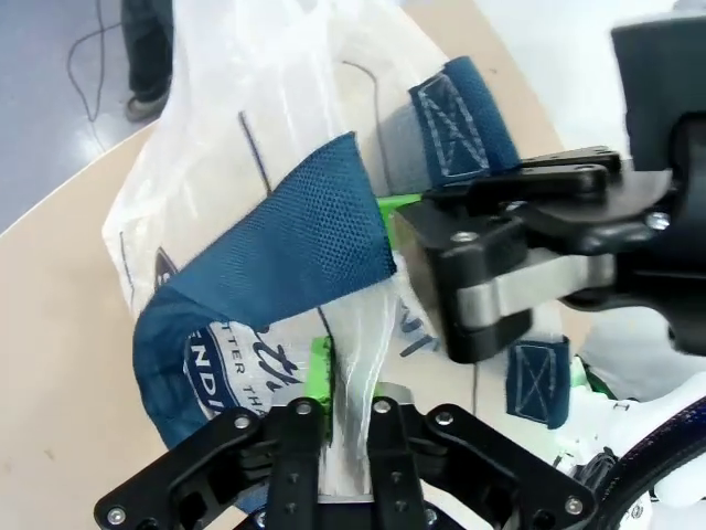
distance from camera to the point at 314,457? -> 9.0 centimeters
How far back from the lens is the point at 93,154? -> 99.2 centimeters
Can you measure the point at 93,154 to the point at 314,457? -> 129.6 centimeters
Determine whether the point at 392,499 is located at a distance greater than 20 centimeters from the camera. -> no
